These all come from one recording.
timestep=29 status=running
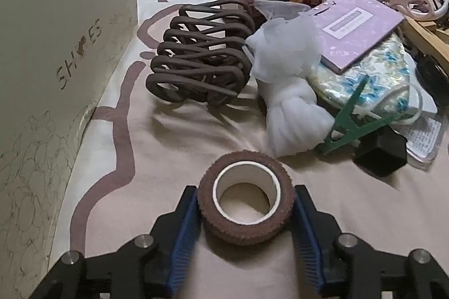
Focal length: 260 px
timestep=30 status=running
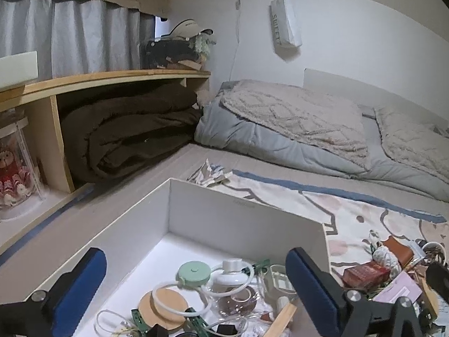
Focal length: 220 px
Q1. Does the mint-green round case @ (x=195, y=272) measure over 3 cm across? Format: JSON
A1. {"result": true}

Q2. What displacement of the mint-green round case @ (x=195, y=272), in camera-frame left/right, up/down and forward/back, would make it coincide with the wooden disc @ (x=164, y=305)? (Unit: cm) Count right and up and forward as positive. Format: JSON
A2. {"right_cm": -4.0, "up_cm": -1.9, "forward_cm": -6.9}

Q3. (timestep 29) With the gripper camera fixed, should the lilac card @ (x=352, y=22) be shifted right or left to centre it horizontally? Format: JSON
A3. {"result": "left"}

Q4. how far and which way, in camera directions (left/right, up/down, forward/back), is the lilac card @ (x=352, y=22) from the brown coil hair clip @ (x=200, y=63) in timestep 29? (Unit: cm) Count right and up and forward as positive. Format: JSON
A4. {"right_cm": 11.3, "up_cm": 4.9, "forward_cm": 4.0}

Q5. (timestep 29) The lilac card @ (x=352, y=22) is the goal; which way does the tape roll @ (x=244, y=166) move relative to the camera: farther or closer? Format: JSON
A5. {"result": "farther"}

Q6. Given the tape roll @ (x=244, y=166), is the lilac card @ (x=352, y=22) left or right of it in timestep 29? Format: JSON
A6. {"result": "right"}

